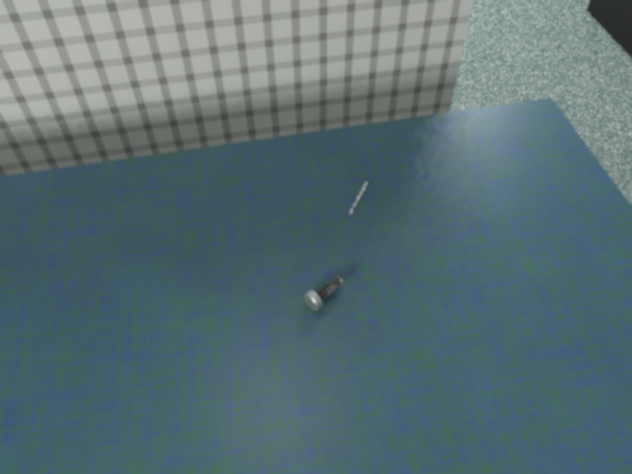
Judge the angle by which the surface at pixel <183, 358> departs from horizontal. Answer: about 0 deg
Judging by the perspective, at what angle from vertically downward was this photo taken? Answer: about 39 deg
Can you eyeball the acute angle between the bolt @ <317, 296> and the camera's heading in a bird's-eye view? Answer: about 49 deg
